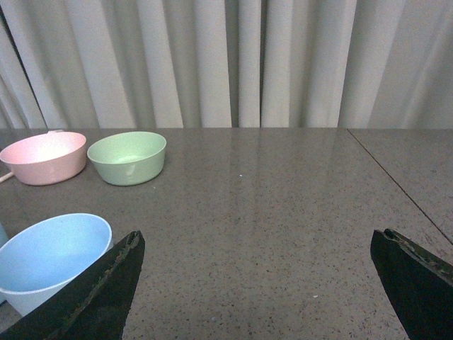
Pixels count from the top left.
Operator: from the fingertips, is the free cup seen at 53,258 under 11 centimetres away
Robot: No.
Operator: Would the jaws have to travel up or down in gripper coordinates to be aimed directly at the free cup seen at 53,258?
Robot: Down.
